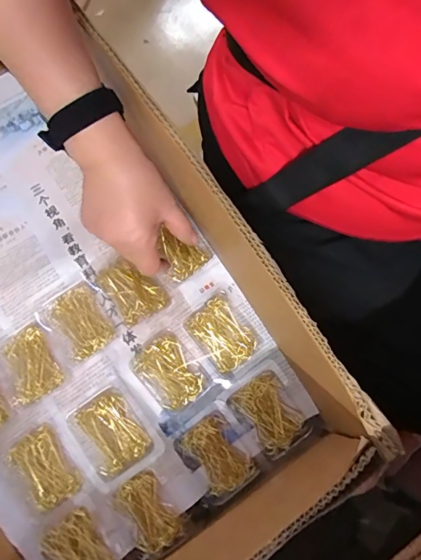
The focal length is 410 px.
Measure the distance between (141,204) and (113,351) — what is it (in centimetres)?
16.6

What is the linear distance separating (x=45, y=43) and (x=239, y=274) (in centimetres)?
26.9

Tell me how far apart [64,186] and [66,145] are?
156 mm

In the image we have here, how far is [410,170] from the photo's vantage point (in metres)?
0.310

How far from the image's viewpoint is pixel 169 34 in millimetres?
1223

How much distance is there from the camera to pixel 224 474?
41.8 centimetres

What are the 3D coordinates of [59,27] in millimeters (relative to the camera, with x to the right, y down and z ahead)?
(-110, -184, 304)

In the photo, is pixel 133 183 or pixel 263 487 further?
pixel 263 487

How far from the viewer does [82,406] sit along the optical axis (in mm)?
414

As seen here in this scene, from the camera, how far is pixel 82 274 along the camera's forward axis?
1.514 feet

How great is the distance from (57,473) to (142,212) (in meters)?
0.266

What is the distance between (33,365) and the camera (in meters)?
0.430

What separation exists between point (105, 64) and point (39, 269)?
0.230m

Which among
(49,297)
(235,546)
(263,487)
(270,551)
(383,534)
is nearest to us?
(270,551)

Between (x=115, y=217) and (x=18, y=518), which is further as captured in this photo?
(x=18, y=518)

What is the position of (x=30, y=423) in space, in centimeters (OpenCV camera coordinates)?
(-18.3, 14.7, 43.2)

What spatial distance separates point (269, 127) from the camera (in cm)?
34.1

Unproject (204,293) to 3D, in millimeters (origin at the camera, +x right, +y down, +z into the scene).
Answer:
(-6, 15, 457)

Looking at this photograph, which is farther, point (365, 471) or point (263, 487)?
point (263, 487)

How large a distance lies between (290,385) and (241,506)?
0.126m

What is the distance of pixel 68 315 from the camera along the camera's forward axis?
439 millimetres

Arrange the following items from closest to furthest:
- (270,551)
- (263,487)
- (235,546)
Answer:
1. (270,551)
2. (235,546)
3. (263,487)

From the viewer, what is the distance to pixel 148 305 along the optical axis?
0.434m
